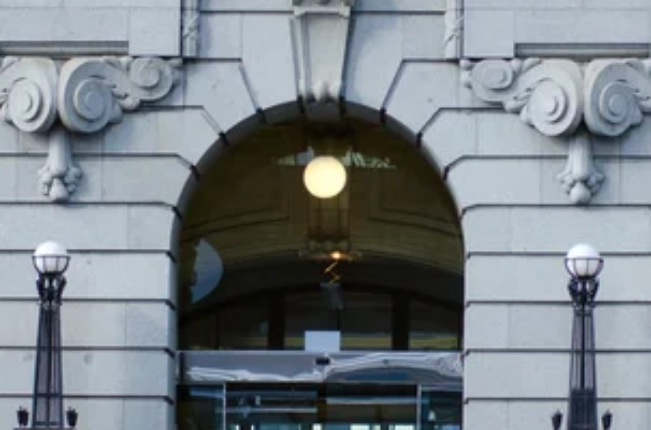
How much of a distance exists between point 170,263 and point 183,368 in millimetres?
1821

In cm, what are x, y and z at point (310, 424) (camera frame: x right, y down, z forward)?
(-16, 227, 3671)

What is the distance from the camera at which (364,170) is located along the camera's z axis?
3662 cm

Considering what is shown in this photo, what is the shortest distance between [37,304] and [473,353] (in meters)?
4.49

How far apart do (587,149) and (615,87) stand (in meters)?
0.70

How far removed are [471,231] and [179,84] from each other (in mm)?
3372

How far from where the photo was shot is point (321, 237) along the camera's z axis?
3666cm

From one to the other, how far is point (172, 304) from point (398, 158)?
3.20 m

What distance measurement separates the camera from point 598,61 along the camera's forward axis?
34.7 meters

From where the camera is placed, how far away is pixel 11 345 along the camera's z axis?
34.7m

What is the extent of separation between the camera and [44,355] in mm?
33772

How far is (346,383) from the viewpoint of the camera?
120 ft

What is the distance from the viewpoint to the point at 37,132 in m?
34.9

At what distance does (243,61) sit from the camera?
115 ft

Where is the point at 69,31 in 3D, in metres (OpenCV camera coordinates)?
(-2.64, -1.90, 34.96)

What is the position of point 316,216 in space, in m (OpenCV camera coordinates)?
(-0.09, 0.01, 36.66)

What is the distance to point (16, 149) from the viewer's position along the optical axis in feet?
115

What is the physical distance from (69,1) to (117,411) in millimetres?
4266
